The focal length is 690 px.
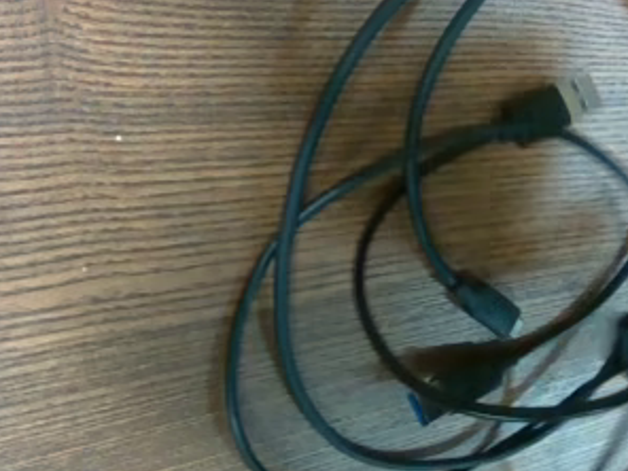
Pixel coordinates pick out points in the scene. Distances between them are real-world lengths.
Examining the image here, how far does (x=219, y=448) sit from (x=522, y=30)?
0.157 meters

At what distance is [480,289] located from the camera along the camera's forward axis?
229mm

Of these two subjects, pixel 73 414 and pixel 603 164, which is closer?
pixel 73 414

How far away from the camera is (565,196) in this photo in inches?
9.45

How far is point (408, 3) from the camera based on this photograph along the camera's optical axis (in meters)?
0.192

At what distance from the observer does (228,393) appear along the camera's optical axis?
0.198 m

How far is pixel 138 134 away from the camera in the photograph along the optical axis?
0.170m

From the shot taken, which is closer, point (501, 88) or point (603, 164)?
point (501, 88)

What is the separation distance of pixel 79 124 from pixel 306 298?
79mm

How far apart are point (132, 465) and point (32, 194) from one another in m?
0.081

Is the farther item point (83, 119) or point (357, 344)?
point (357, 344)

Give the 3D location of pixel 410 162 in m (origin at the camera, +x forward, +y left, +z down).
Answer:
(0.205, -0.029, -0.021)

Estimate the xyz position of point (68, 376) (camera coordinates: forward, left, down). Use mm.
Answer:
(178, 63, 36)

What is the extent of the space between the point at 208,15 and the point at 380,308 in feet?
0.329

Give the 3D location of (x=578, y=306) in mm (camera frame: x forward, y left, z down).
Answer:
(260, -102, 27)

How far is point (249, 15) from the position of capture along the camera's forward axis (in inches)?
6.85

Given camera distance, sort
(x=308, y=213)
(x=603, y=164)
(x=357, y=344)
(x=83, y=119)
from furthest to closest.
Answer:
(x=603, y=164), (x=357, y=344), (x=308, y=213), (x=83, y=119)

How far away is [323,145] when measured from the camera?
0.193 m

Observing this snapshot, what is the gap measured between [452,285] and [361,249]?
3.8cm

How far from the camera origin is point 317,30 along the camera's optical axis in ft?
0.600

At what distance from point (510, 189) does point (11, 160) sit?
149 millimetres

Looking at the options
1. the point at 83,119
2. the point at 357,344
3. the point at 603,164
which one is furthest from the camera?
the point at 603,164

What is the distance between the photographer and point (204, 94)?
0.174m
